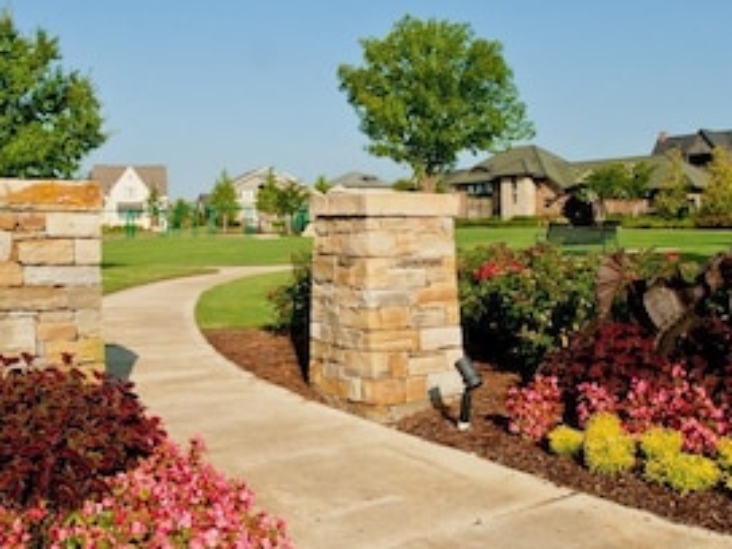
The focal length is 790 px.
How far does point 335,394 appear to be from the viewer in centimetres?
781

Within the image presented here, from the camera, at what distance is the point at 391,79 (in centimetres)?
4692

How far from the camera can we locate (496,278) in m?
8.61

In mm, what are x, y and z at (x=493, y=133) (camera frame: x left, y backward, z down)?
(-7242, -47575, -8448)

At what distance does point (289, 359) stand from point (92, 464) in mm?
6129

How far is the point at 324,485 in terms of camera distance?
545cm

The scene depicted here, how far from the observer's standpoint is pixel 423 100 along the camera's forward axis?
4596cm

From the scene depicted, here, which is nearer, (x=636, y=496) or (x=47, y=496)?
(x=47, y=496)

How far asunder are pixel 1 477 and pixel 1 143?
19916mm

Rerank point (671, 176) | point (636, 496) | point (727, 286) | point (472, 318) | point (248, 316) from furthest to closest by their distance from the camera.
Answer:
point (671, 176) → point (248, 316) → point (472, 318) → point (727, 286) → point (636, 496)

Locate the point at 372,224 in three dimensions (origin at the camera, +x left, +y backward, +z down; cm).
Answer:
(-2, -707, -46)

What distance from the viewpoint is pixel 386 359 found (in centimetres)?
734

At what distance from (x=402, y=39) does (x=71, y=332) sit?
142 ft

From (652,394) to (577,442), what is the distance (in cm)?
69

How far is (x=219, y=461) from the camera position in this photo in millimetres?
5856

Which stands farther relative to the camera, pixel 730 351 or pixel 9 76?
pixel 9 76

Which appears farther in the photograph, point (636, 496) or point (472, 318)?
point (472, 318)

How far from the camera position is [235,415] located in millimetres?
7191

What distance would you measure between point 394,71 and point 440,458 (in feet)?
141

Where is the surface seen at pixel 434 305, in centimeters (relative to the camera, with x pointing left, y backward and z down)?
(-60, -767, 27)

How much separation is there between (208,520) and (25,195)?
3.16 m

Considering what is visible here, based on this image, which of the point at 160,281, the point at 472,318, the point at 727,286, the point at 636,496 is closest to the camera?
the point at 636,496

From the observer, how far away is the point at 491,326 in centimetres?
913
